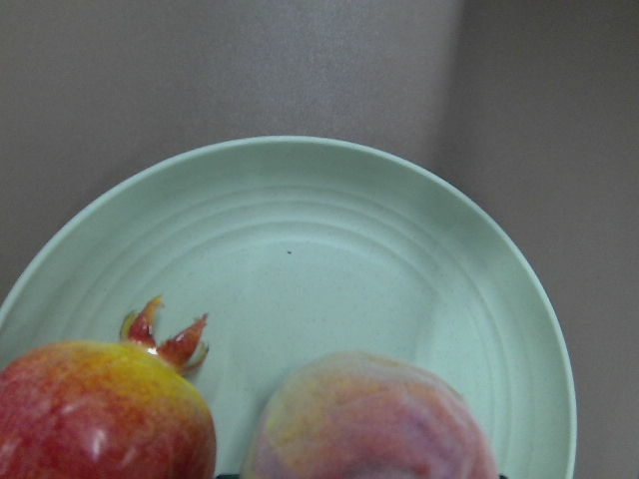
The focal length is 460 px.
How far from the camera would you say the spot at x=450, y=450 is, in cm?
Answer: Looks like 15.1 cm.
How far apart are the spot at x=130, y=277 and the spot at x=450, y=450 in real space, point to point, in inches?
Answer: approx 5.2 in
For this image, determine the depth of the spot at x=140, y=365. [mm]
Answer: The camera is 142 mm from the spot at x=140, y=365.
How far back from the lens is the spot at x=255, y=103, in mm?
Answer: Around 204 mm.
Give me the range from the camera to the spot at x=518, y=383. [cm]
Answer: Roughly 20.1 cm.
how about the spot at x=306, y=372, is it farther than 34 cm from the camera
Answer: No.
